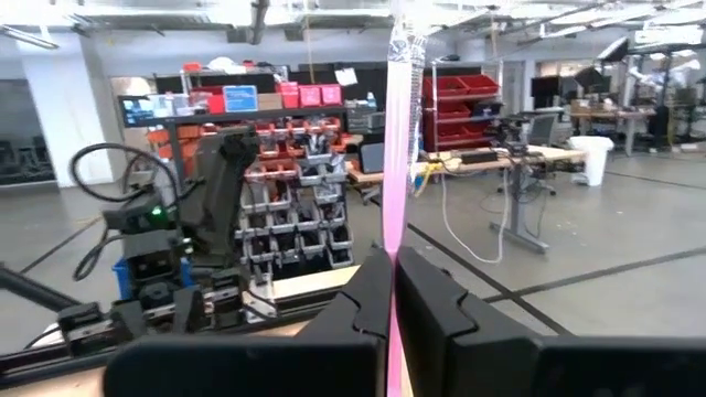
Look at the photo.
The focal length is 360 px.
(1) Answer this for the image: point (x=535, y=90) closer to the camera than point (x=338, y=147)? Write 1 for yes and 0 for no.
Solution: 0
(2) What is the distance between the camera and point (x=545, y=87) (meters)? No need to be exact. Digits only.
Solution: 4.5
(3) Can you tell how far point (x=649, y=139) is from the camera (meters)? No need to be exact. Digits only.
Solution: 5.1
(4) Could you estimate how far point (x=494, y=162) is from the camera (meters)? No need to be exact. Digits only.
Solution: 2.4
